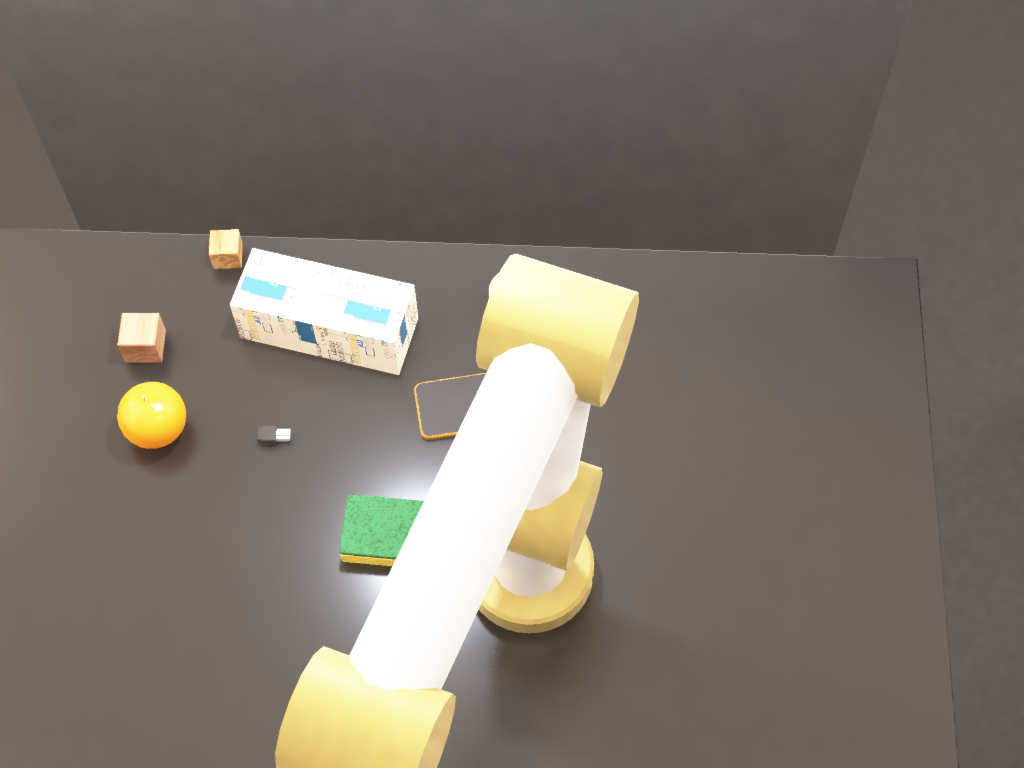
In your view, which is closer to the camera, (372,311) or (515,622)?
(515,622)

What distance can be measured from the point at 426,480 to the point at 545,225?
0.83 meters

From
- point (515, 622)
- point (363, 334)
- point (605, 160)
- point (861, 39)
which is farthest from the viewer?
point (605, 160)

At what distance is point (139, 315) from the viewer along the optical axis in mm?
1820

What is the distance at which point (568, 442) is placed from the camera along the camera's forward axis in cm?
144.1

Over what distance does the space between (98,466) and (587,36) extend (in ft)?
2.75

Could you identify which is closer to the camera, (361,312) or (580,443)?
(580,443)

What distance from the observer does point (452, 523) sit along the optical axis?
1.30 meters

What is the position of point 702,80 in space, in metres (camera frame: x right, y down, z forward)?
(0.255, -0.406, 2.181)

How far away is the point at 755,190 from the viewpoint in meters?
2.40

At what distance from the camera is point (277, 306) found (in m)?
1.78

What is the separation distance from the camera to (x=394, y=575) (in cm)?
130.1

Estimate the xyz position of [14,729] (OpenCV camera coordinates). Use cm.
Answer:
(-50.2, 34.9, 164.5)

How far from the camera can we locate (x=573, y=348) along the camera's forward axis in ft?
4.38

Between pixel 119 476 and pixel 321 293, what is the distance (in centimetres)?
29.7

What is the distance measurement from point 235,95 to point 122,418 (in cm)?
67.2

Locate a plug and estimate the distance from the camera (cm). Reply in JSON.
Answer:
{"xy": [272, 435], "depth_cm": 178.2}

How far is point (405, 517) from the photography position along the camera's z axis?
1.72 metres
